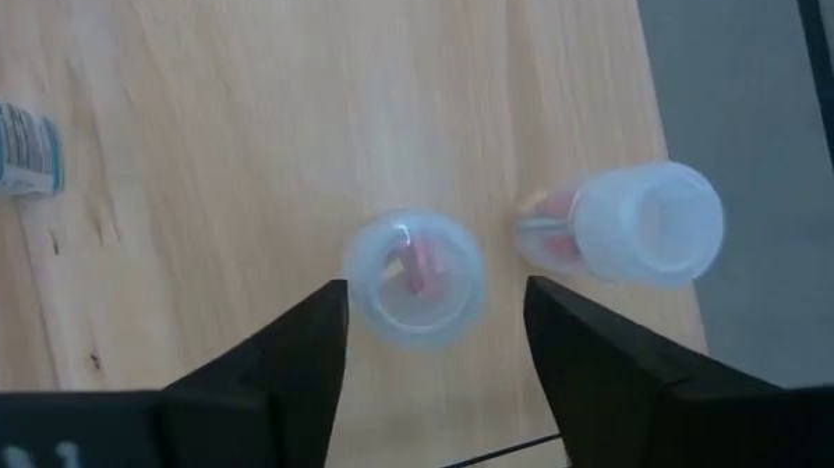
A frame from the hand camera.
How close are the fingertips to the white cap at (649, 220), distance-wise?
approximately 124 mm
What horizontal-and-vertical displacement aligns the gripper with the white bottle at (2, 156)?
left by 209 mm, up by 7 mm
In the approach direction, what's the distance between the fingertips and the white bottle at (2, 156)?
approximately 131 mm
